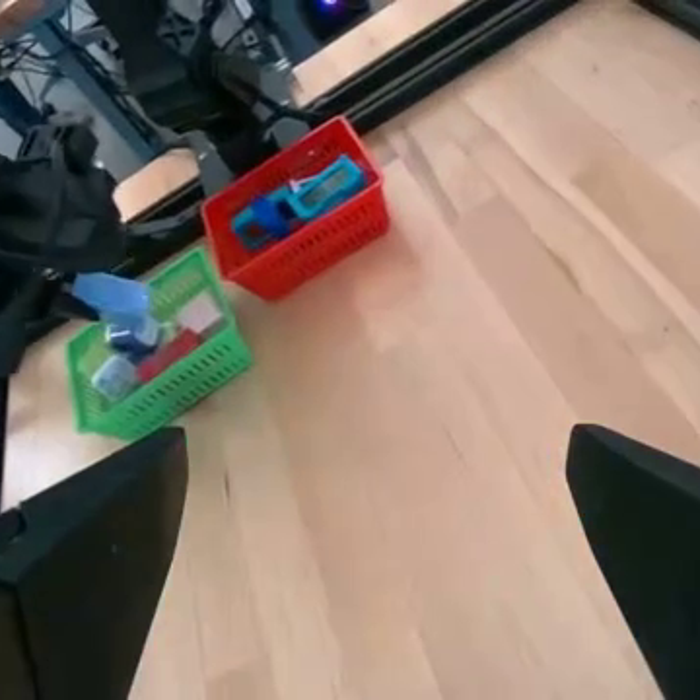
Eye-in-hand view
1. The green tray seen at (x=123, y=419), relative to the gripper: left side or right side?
left
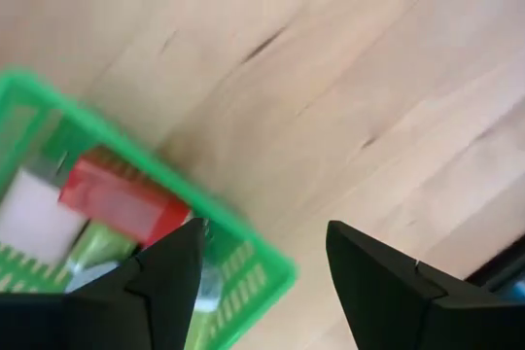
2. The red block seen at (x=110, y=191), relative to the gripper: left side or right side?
left
